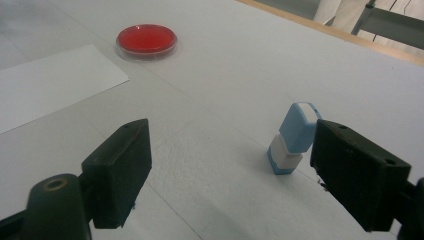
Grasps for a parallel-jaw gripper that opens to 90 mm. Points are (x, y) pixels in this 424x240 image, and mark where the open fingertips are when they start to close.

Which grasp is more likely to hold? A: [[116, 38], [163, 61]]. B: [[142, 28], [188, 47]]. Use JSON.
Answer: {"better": "A", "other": "slips"}

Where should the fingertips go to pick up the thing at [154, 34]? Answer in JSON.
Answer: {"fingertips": [[113, 47], [180, 43]]}

